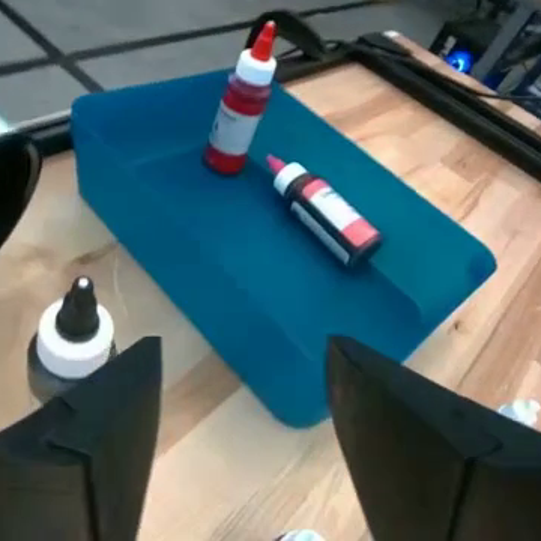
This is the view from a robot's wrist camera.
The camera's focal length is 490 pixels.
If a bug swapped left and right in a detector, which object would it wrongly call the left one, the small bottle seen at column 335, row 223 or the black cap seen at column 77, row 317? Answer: The small bottle.
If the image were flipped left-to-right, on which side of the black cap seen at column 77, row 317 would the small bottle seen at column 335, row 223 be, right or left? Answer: Left.
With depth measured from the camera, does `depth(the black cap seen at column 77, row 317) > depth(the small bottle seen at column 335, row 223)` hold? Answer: No.
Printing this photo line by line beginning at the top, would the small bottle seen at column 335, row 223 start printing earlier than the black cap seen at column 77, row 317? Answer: Yes.
